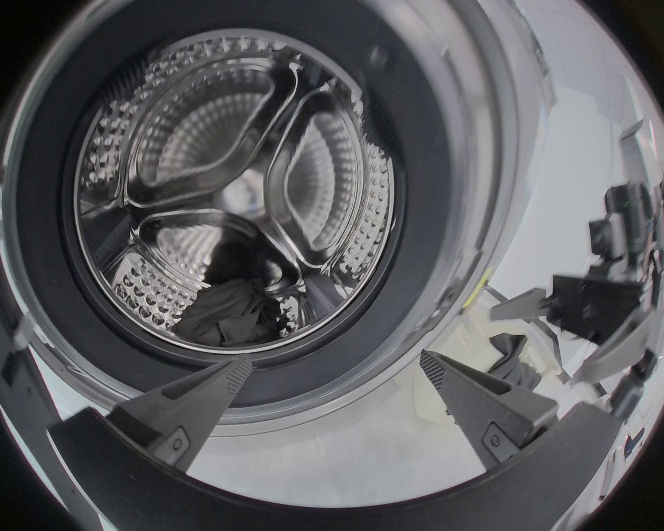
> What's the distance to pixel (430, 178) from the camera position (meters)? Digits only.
0.102
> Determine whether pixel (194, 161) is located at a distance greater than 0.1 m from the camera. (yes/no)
Yes
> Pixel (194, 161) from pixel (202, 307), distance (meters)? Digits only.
0.260
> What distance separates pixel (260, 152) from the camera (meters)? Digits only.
0.265
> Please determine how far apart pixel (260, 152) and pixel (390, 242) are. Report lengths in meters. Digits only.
0.265
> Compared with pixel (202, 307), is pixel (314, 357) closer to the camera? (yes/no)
Yes
